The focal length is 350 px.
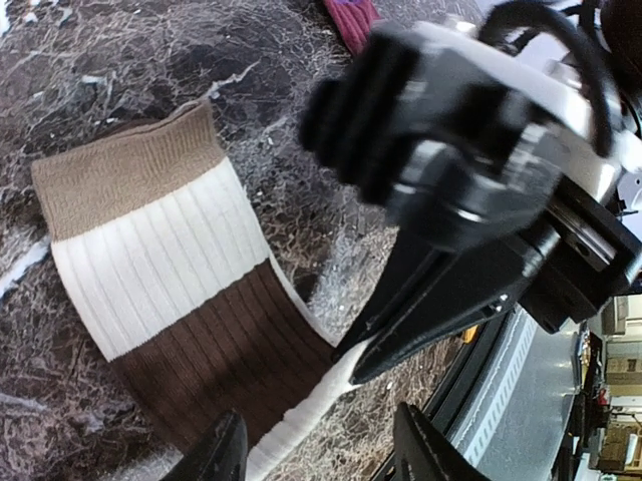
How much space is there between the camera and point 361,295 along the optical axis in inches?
7.46

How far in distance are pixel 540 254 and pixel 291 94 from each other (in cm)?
14.7

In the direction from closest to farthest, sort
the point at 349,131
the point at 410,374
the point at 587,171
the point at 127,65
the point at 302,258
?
the point at 349,131 → the point at 587,171 → the point at 127,65 → the point at 302,258 → the point at 410,374

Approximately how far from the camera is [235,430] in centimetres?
7.9

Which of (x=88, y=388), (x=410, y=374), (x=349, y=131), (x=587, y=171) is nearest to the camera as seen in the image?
(x=349, y=131)

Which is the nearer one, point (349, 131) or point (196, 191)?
point (349, 131)

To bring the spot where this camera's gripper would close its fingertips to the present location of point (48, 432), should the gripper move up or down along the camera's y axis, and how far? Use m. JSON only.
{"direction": "down", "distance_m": 0.018}

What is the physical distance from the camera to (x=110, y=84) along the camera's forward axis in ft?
0.39

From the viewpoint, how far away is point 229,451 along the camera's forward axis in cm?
7.1

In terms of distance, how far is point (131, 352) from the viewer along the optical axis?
111 mm

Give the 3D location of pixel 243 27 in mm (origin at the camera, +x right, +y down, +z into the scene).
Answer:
(-38, -119, 163)

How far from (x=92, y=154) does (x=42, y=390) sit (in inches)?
3.42

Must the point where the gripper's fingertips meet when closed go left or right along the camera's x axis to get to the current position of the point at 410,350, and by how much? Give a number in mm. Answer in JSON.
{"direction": "right", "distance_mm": 32}

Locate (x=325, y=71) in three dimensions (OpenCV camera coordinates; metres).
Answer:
(0.008, -0.106, 0.197)

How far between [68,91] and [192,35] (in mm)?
68

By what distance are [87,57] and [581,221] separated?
0.20 metres

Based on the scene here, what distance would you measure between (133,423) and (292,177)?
5.27 inches

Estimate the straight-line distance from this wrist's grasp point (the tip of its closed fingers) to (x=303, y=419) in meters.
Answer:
0.03

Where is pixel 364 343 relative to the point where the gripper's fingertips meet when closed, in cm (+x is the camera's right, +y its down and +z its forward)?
(1.6, -1.6, 2.7)

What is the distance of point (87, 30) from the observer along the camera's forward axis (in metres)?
0.11

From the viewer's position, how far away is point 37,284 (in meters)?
0.10

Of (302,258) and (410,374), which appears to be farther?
(410,374)

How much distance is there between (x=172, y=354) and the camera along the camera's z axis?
12.0cm

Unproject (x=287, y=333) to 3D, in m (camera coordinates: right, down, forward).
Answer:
(-0.011, 0.040, 0.149)

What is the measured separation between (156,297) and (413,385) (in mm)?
172

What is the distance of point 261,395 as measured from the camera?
0.13 metres

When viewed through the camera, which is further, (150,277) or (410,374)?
(410,374)
